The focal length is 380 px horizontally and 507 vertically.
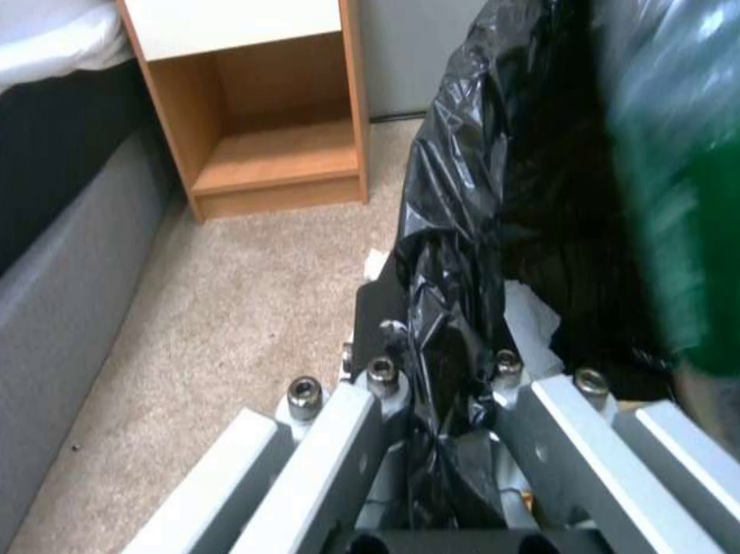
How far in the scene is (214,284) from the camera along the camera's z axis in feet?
2.366

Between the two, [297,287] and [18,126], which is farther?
[297,287]

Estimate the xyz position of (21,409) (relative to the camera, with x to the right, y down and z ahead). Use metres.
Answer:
(-0.435, 0.124, 0.476)

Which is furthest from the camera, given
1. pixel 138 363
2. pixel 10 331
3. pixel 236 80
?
pixel 236 80

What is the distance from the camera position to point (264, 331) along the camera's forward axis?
0.634 meters

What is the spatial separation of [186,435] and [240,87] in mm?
724

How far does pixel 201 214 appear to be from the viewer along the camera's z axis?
85.0 centimetres

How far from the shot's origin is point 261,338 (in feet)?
2.048

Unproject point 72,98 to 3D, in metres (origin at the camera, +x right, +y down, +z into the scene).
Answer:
(-0.449, -0.203, 0.579)

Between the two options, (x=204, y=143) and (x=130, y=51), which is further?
(x=204, y=143)

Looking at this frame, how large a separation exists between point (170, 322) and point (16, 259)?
0.222 meters

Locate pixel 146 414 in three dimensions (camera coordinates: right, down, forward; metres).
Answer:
(-0.324, 0.150, 0.555)

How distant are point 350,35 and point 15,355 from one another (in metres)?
0.596

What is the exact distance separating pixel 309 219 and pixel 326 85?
34.0cm

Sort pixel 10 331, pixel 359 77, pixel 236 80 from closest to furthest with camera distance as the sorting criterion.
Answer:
1. pixel 10 331
2. pixel 359 77
3. pixel 236 80

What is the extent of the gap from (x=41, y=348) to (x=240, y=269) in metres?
0.312

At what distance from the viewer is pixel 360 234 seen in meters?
0.768

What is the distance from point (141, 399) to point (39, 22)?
16.18 inches

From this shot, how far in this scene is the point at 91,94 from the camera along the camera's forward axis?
62.1cm

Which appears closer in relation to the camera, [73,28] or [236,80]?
[73,28]

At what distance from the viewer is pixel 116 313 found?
2.190 ft

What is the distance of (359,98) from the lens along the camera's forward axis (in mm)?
772

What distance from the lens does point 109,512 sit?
0.471 meters
